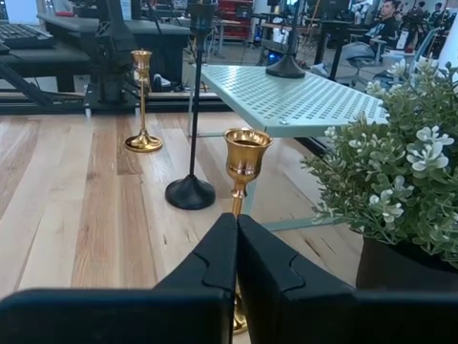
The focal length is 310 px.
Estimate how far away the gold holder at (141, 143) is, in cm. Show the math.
True size: about 16.7 cm
Opposite edges: (144, 50), (144, 152)
Size in pixels = 152 - 50 = 102 px
Depth = focal length * true size / size in pixels = 310 * 16.7 / 102 = 50.8 cm
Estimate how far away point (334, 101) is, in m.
0.395
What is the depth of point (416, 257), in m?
0.228
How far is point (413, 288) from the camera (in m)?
0.234
